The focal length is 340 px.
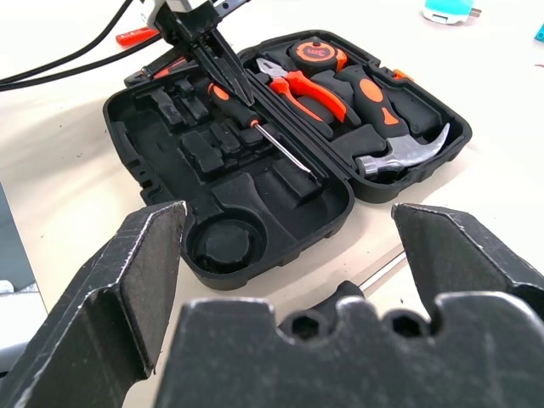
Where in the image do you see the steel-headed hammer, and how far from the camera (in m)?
(400, 153), 0.298 m

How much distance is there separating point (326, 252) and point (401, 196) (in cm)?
8.8

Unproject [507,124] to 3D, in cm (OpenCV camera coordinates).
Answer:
(24.9, -8.1, 35.8)

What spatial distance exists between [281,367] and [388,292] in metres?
0.222

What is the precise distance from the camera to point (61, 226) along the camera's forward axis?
10.85 inches

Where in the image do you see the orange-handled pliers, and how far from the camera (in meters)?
[301, 86], 0.353 meters

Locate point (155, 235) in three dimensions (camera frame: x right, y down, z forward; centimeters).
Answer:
(-2.6, 0.7, 7.5)

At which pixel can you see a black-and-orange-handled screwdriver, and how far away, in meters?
[254,124], 0.316 meters

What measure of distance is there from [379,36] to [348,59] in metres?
0.122

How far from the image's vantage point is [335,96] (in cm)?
33.8

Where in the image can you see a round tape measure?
(317, 53)

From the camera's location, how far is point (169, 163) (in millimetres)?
303

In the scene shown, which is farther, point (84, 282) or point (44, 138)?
point (44, 138)

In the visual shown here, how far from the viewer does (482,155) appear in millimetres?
329

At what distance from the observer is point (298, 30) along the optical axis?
0.485m

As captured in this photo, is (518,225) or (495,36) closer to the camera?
(518,225)

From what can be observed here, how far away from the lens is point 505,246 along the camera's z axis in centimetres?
6.7

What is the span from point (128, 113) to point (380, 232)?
26.6 centimetres

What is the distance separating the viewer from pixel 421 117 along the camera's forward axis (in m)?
0.329

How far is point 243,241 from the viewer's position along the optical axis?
0.807 feet

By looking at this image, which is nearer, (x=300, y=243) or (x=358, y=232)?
(x=300, y=243)
